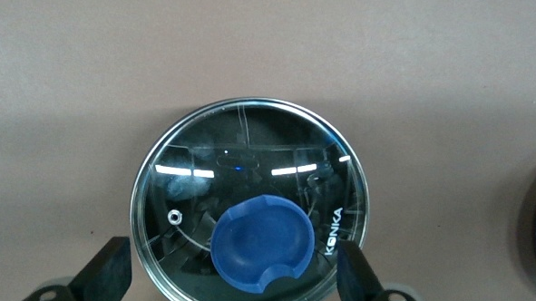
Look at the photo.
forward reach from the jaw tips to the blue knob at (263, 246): 0.045 m
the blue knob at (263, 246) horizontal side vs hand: right
